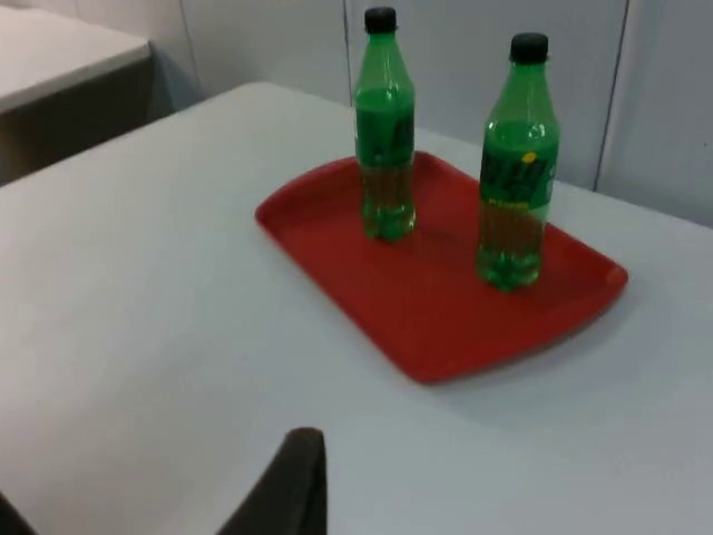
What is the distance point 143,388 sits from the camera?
59.9cm

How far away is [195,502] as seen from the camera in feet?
1.646

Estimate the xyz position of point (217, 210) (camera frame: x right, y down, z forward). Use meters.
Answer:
(-0.169, -0.095, 0.838)

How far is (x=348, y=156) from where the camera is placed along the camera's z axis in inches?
36.69

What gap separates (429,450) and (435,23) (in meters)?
0.583

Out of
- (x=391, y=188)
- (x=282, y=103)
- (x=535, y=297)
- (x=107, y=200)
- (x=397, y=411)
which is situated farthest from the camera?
(x=282, y=103)

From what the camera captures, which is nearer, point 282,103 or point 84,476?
point 84,476

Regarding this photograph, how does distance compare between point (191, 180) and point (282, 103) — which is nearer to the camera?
point (191, 180)

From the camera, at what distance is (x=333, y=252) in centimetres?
74.2

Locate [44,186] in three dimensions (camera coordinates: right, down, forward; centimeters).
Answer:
(-41.3, -13.4, 91.0)

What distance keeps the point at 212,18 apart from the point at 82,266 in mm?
623

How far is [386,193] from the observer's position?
0.713 m

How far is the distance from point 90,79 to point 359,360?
99.6 cm

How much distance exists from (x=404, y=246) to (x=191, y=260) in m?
0.237

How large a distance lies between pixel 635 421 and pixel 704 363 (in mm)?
97

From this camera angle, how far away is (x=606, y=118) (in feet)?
2.574

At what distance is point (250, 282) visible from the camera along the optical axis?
71.3 cm

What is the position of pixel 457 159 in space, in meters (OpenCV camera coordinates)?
(0.135, -0.169, 0.900)

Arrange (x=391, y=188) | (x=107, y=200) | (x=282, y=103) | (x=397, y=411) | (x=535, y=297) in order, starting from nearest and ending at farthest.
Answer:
1. (x=397, y=411)
2. (x=535, y=297)
3. (x=391, y=188)
4. (x=107, y=200)
5. (x=282, y=103)

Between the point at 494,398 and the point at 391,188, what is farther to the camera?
the point at 391,188

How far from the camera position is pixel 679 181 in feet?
2.517

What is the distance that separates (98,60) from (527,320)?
1019 mm

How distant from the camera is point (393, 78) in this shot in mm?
648
